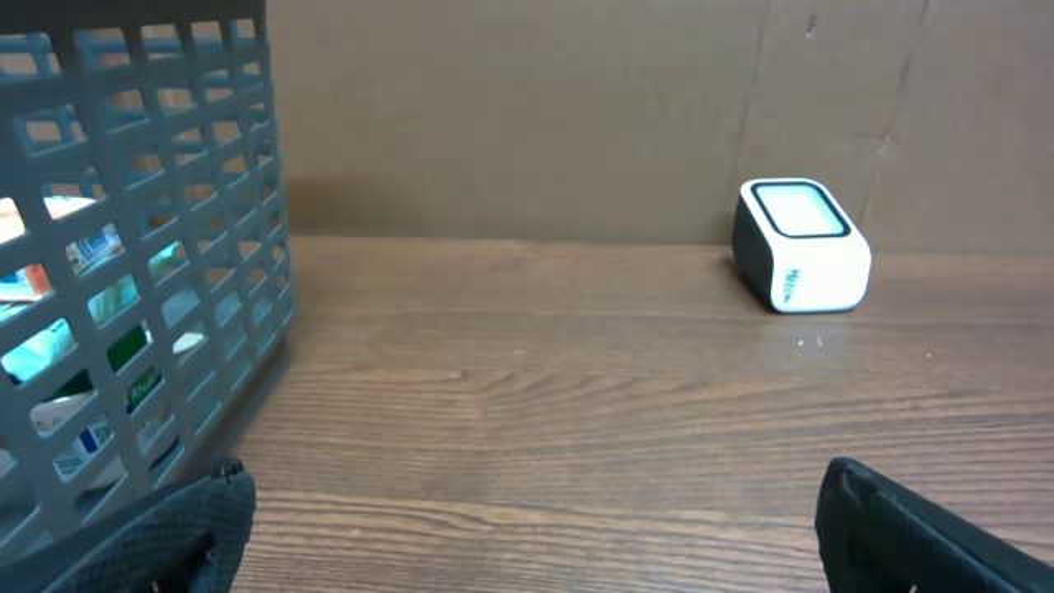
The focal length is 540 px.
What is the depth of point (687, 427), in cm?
35.6
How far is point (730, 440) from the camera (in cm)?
34.5
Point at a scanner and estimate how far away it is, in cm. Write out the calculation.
Pixel: (801, 246)
Edge pixels: (732, 246), (868, 246)
Apparent size = 868 - 732 = 136 px
Physical size ≈ 11.8 cm
Depth = focal length * physical size / apparent size = 540 * 11.8 / 136 = 46.9 cm
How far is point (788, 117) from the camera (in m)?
0.541
